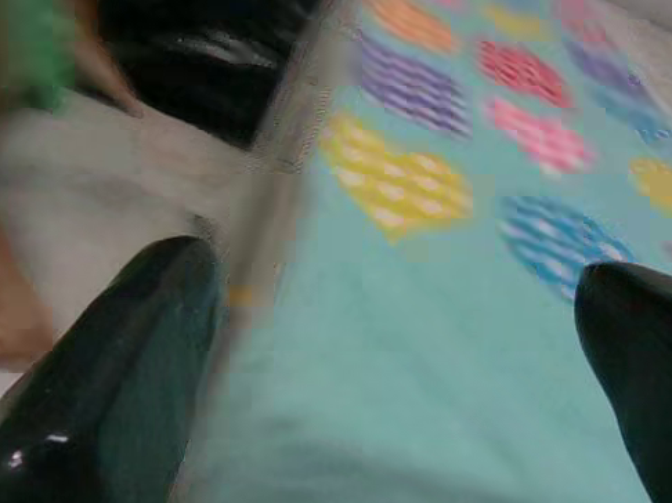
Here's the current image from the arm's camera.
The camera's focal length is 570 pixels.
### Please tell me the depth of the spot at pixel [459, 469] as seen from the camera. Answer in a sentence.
I'd estimate 26.6 cm.

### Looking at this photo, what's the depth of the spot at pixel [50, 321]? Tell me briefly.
Looks like 78.7 cm.

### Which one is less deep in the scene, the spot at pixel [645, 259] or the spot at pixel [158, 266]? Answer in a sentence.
The spot at pixel [158, 266] is nearer the lens.

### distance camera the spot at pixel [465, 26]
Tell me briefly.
Close to 72.6 cm.

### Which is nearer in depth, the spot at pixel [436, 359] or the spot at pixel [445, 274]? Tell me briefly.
Should be the spot at pixel [436, 359].

